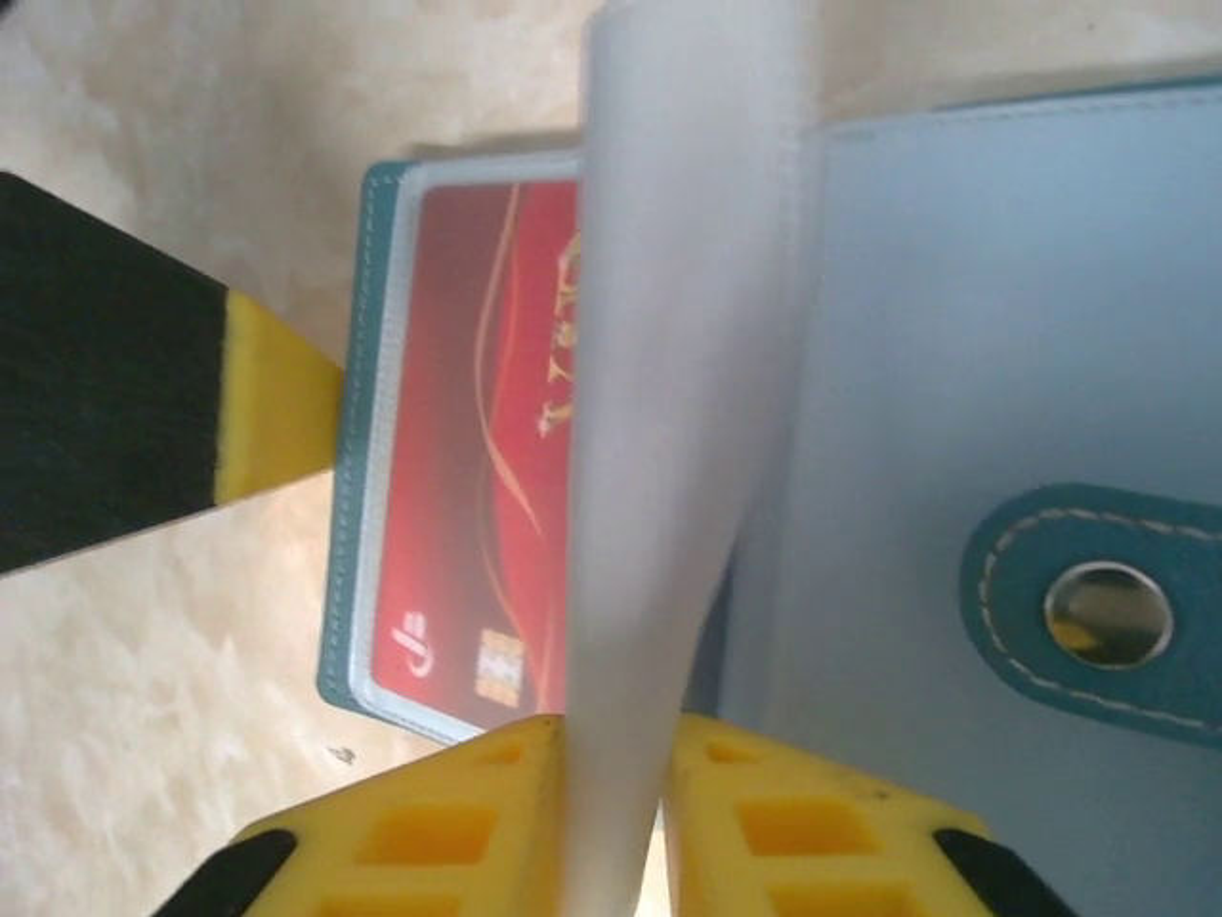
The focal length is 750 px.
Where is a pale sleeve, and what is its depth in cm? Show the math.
Pixel: (669, 383)
Edges: (572, 454), (770, 461)
Span in the image = sqrt((770 - 572)**2 + (461 - 454)**2) = 198 px
Physical span ~ 2.8 cm
Depth = focal length * physical span / span in the image = 750 * 2.8 / 198 = 10.6 cm
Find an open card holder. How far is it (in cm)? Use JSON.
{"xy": [917, 287], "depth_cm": 9.2}
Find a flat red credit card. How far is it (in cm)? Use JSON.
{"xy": [468, 505], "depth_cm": 12.0}
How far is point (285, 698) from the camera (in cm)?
16.8
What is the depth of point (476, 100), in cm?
14.0
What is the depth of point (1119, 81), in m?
0.089
